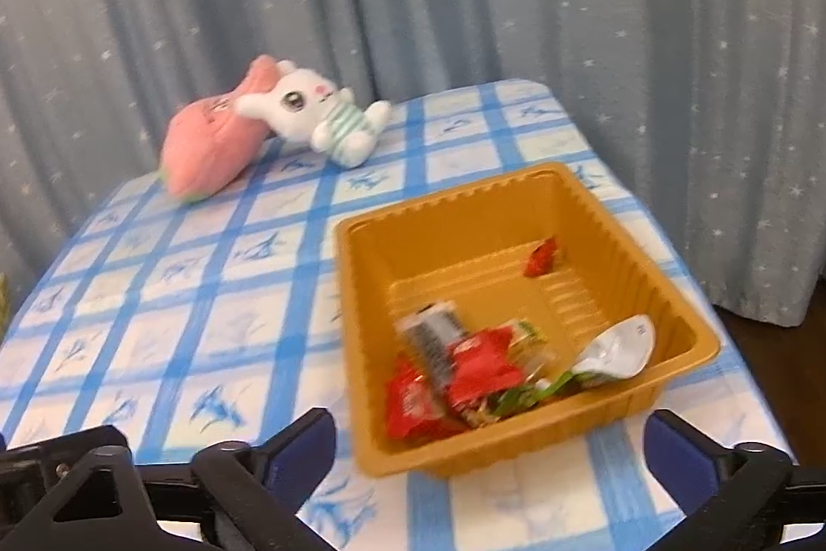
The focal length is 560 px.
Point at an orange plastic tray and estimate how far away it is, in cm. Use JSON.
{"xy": [460, 244], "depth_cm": 49.1}
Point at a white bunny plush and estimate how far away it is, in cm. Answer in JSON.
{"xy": [312, 113], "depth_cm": 63.7}
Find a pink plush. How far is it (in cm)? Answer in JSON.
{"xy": [209, 144], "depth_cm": 64.7}
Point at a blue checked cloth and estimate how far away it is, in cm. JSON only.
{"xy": [188, 328], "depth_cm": 49.0}
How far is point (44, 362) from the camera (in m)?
0.479
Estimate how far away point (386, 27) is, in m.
0.822
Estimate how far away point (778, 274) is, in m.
1.221
